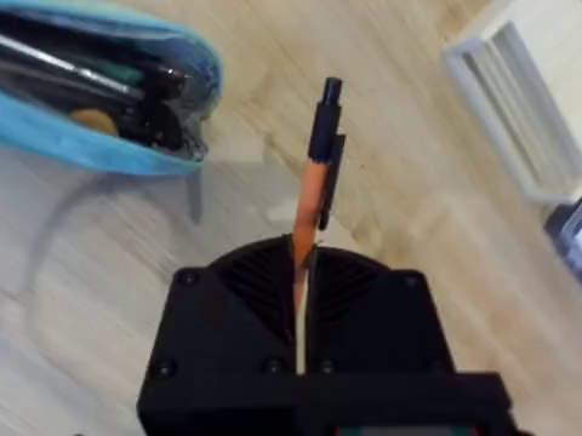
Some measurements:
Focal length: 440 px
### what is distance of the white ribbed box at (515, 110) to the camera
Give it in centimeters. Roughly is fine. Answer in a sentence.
The distance between the lens and the white ribbed box at (515, 110) is 42 centimetres.

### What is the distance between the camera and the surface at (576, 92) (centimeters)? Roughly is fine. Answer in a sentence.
Along the camera's viewing axis, the surface at (576, 92) is 40 centimetres out.

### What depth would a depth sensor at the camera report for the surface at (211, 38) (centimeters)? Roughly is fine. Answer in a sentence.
The distance from the camera to the surface at (211, 38) is 34 centimetres.

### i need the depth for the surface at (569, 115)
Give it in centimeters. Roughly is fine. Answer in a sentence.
The z-distance from the camera to the surface at (569, 115) is 40 centimetres.

